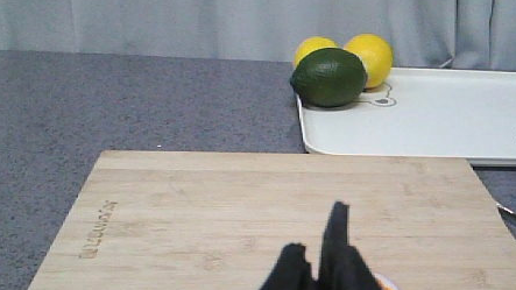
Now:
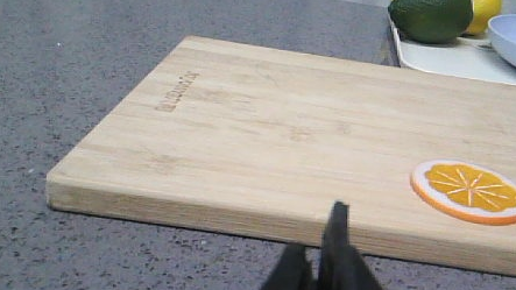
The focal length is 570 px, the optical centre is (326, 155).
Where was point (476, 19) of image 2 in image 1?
[371, 78]
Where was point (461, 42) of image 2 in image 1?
[360, 100]
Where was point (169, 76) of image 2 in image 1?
[89, 210]
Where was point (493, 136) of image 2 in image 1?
[380, 227]
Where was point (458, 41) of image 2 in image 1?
[357, 100]
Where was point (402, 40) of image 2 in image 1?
[307, 108]
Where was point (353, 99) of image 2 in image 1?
[259, 205]
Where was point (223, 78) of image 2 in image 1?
[139, 202]
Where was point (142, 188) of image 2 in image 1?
out of view
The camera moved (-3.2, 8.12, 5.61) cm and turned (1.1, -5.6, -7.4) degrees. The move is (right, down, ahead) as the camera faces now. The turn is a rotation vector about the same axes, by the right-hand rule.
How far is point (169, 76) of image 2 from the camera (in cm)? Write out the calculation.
In image 1: (89, 210)
Lens distortion: small
Without the rotation = (89, 210) rotated by (-1.1, 5.6, 7.4) degrees = (146, 192)
Parallax in y = 192 − 76 = 116 px
Pixels from centre = 192 − 155 = 37 px
Depth = (focal length × move down − pixels from centre × move ahead) ÷ parallax = (570 × 8.12 − 37 × 5.61) ÷ 116 = (4628.4 − 207.57) ÷ 116 = 4420.83 ÷ 116 = 38.1 cm
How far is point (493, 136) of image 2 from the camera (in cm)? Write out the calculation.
In image 1: (380, 227)
Lens distortion: small
Without the rotation = (380, 227) rotated by (-1.1, 5.6, 7.4) degrees = (426, 249)
Parallax in y = 249 − 136 = 113 px
Pixels from centre = 249 − 155 = 94 px
Depth = (focal length × move down − pixels from centre × move ahead) ÷ parallax = (570 × 8.12 − 94 × 5.61) ÷ 113 = (4628.4 − 527.34) ÷ 113 = 4101.06 ÷ 113 = 36.3 cm
